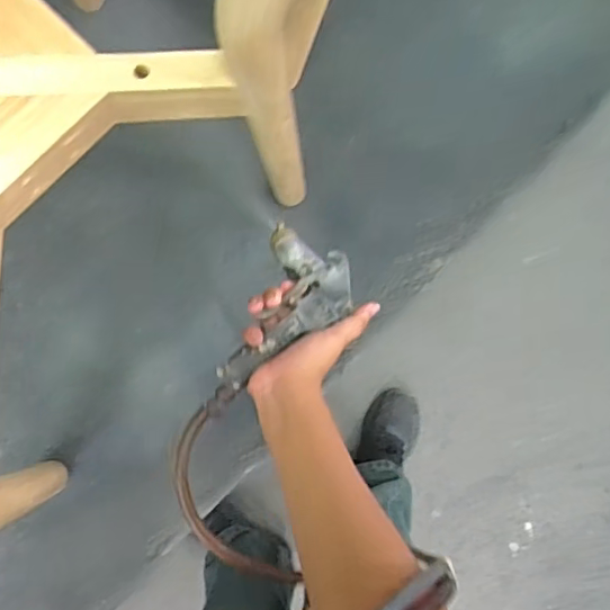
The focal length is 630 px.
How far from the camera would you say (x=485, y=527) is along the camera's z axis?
51.27 inches

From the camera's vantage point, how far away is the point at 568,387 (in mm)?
1304

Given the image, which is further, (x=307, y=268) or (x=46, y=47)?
(x=307, y=268)

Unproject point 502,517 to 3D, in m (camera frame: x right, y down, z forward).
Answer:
(0.403, 0.435, 1.309)

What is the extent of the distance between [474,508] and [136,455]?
790mm

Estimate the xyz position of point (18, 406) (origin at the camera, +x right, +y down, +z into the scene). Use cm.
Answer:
(-35.3, 12.6, 76.7)

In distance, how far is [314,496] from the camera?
0.47 m

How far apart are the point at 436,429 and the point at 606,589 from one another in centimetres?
50.4

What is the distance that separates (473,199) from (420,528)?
0.73 metres

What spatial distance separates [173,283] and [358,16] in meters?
0.43

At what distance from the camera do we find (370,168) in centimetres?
88.3

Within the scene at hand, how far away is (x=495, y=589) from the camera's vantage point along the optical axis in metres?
1.30

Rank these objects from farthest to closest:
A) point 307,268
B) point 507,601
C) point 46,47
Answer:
point 507,601, point 307,268, point 46,47

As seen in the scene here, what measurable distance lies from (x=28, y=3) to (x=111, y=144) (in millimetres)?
344

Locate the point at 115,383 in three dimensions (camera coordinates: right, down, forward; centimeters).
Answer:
(-23.9, 9.9, 78.7)

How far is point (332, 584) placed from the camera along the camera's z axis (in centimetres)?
43.1

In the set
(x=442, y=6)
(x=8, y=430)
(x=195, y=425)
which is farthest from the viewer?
(x=442, y=6)

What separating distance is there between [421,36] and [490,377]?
0.70 metres

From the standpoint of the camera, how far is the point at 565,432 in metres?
1.31

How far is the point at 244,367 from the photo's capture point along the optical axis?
0.57 meters

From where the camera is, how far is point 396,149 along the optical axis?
87.8 centimetres

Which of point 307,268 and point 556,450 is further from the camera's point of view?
point 556,450

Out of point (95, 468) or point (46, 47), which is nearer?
point (46, 47)
